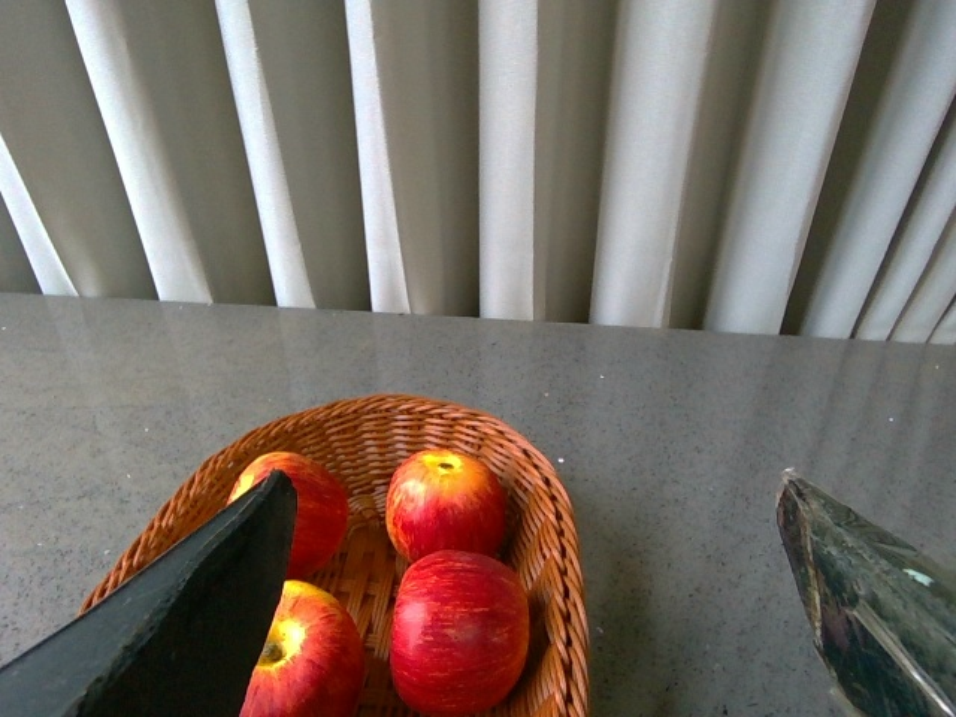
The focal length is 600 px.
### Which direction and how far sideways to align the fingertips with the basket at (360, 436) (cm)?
left by 9.3

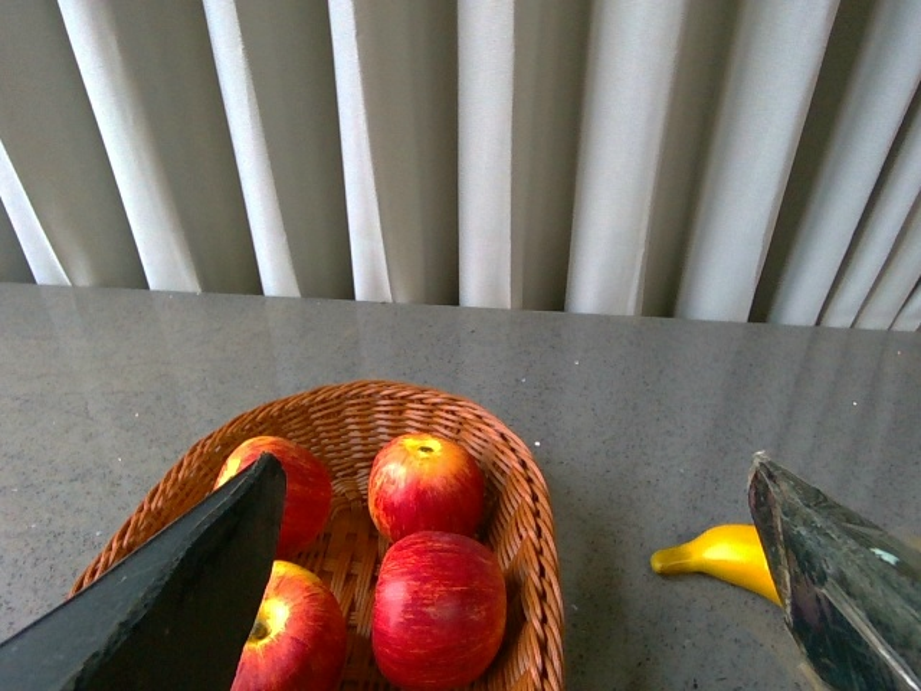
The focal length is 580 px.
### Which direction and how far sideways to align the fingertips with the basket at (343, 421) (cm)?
left by 9.6

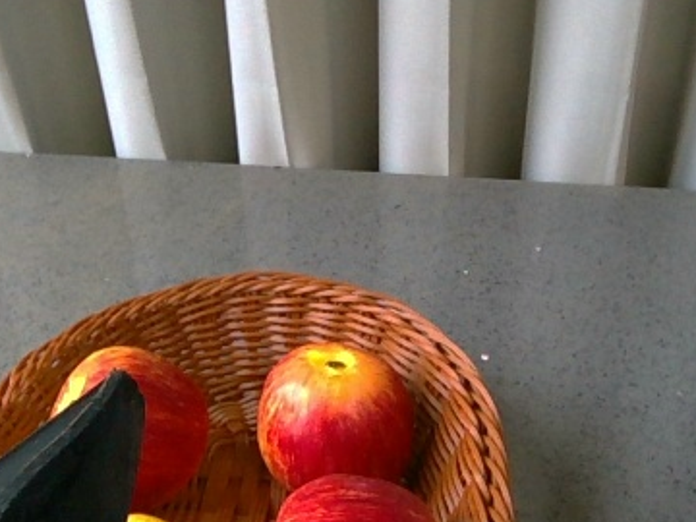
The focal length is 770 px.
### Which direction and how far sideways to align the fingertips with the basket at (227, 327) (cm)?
left by 9.3

